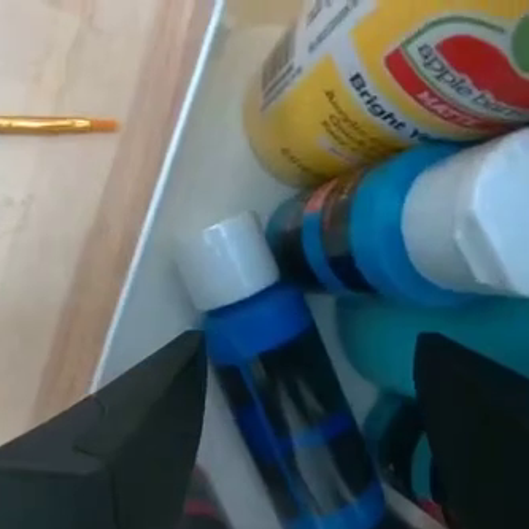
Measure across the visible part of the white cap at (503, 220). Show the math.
True span ~ 2.4 cm
Opposite edges: (503, 137), (503, 294)
Apparent span = 294 - 137 = 157 px
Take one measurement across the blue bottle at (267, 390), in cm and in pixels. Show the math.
True span ~ 3.0 cm
Opposite edges: (230, 406), (331, 364)
Apparent span = sqrt((331 - 230)**2 + (406 - 364)**2) = 109 px
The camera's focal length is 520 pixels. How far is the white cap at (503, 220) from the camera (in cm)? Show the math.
Depth = focal length * true span / apparent span = 520 * 2.4 / 157 = 7.9 cm
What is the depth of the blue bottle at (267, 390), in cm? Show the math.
Depth = focal length * true span / apparent span = 520 * 3.0 / 109 = 14.3 cm
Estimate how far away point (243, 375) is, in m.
0.138
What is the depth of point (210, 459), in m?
0.164
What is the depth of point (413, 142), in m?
0.106
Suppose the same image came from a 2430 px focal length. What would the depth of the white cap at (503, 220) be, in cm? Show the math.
Depth = focal length * true span / apparent span = 2430 * 2.4 / 157 = 37.1 cm
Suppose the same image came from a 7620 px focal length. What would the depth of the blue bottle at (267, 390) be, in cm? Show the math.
Depth = focal length * true span / apparent span = 7620 * 3.0 / 109 = 209.7 cm
